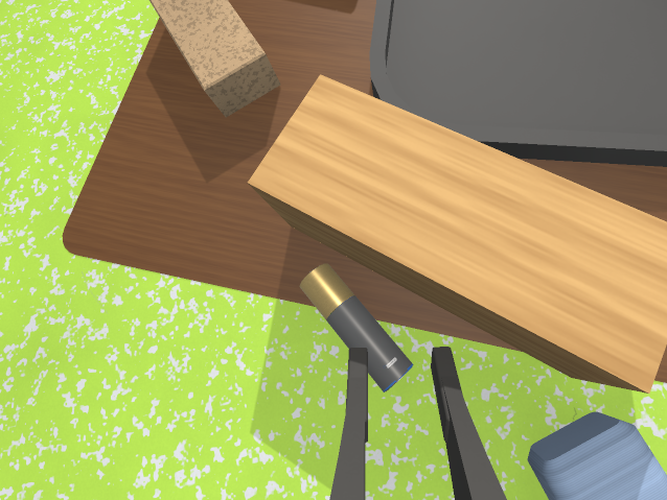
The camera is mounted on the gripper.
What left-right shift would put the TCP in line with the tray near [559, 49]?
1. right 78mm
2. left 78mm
1.
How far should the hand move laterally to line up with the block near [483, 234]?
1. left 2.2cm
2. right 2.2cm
2.
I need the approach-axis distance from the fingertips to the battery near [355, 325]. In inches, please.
0.5in
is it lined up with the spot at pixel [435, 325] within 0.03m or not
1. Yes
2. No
1.
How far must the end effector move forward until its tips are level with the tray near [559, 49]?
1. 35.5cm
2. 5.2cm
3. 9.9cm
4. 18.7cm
3.
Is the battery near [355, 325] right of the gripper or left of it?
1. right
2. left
2.
